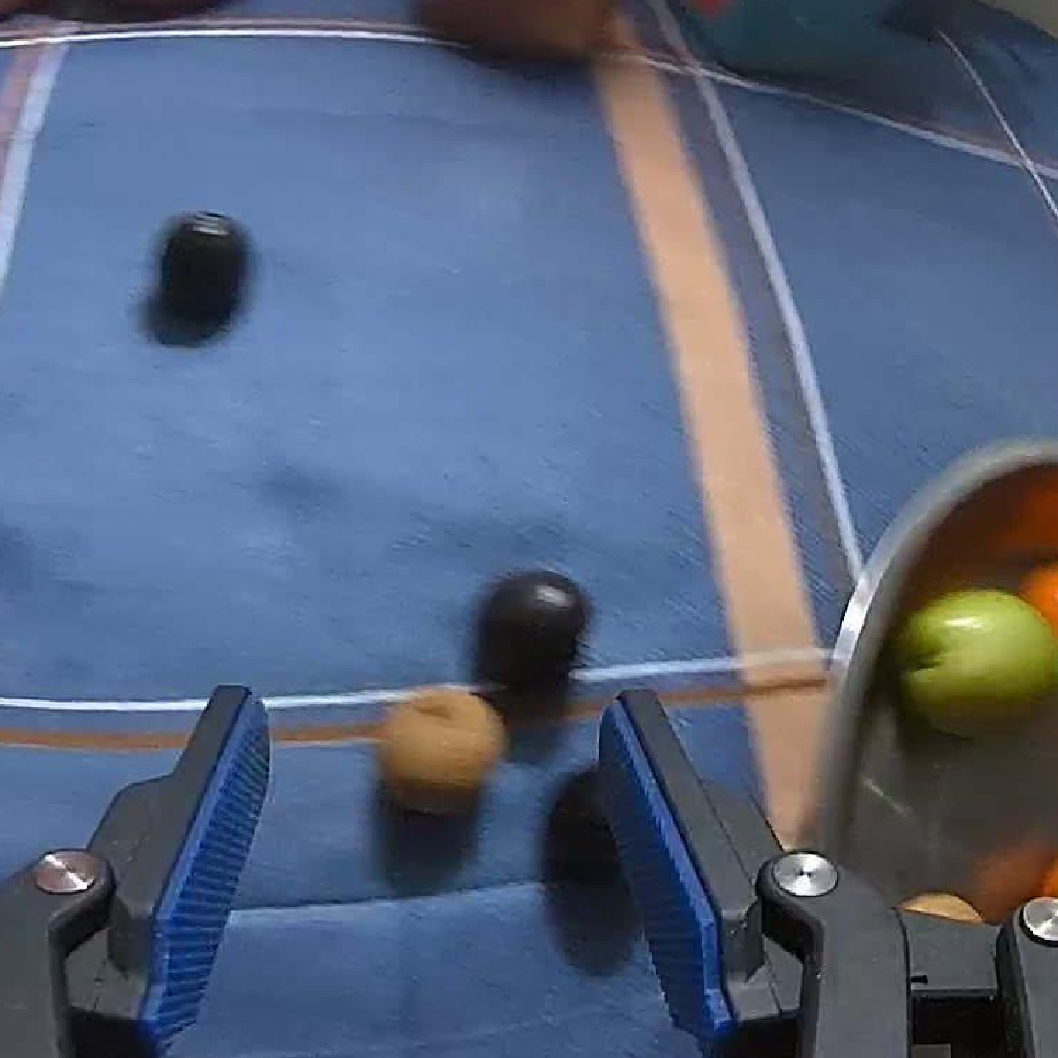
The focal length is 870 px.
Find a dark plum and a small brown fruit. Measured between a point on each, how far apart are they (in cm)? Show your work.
Dark plum: at (531, 626), depth ≈ 17.4 cm
Small brown fruit: at (440, 750), depth ≈ 16.1 cm
Gap in the image plane ≈ 2.9 cm
Depth gap = 17.4 − 16.1 = 1.3 cm
Distance = √(gap in the image plane² + depth gap²) = √(2.9² + 1.3²) = 3.2 cm
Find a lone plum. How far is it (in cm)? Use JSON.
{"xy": [203, 271], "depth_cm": 20.5}
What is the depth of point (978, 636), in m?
0.180
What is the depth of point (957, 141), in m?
0.322
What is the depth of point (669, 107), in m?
0.283
